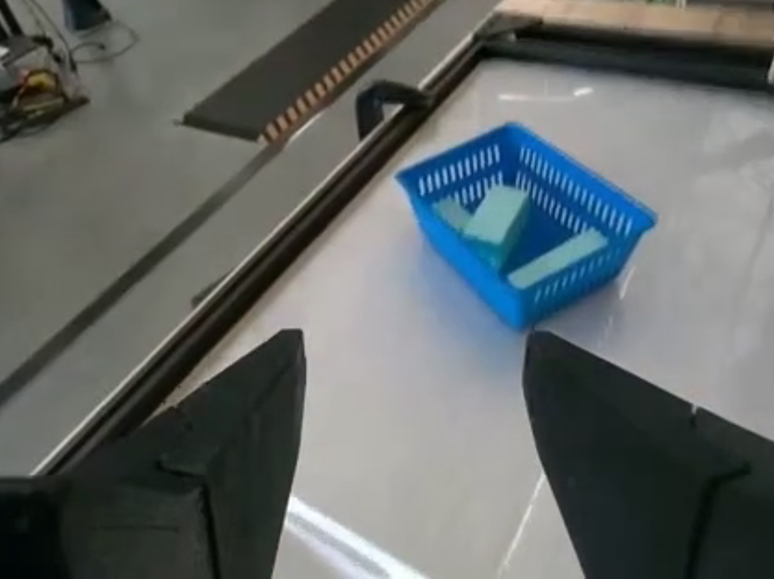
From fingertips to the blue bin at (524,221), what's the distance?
14.9 inches.

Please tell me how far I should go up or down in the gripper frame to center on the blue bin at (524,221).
3.3 inches down.

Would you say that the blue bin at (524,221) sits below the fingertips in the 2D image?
No.

